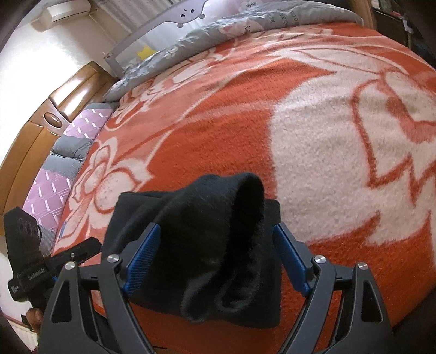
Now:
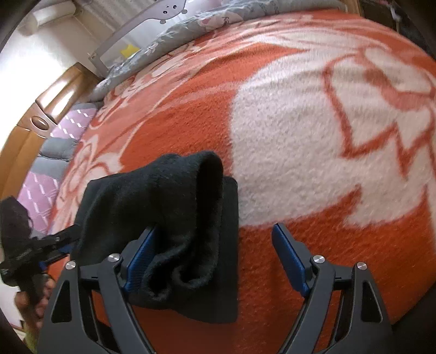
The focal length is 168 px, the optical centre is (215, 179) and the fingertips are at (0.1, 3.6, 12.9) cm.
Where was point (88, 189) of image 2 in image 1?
[120, 204]
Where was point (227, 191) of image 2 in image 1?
[271, 213]
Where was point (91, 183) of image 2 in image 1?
[124, 197]
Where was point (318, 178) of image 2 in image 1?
[348, 204]
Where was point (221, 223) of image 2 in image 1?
[264, 244]
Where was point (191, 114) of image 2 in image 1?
[227, 130]
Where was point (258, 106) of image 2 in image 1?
[295, 131]
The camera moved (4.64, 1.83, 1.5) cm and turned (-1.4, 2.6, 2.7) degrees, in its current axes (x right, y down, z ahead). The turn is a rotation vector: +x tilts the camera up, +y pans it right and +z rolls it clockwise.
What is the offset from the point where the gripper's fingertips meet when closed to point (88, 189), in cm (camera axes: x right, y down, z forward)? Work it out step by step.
Match in image 1: (120, 204)
Lens distortion: too large to triangulate
Estimated depth ~ 20.1 cm
Right of the camera ~ -19.3 cm
Down from the camera ~ 1.5 cm
Offset = (right, down, depth) - fingertips = (-19.3, 1.5, 20.1) - (0.1, 3.6, 12.9) = (-19.4, -2.1, 7.2) cm
Would closing now pinch that exact spot? no
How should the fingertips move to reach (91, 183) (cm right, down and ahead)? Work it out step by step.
Match in image 1: (124, 197)
Lens distortion: too large to triangulate
Estimated depth ~ 20.5 cm
Right of the camera ~ -18.9 cm
Down from the camera ~ 0.5 cm
Offset = (right, down, depth) - fingertips = (-18.9, 0.5, 20.5) - (0.1, 3.6, 12.9) = (-19.0, -3.1, 7.6) cm
Would closing now pinch that exact spot? no
